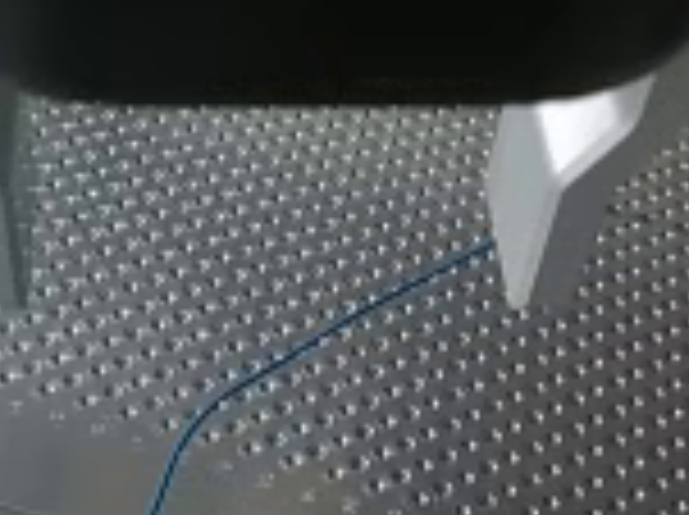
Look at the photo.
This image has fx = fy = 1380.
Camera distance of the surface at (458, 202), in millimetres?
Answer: 809 mm
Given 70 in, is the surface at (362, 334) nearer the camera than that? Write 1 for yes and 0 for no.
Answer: 1
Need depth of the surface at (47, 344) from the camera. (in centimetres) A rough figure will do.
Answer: 66 cm
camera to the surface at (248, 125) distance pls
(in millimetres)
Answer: 819 mm
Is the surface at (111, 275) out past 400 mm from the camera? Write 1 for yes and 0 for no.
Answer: 1
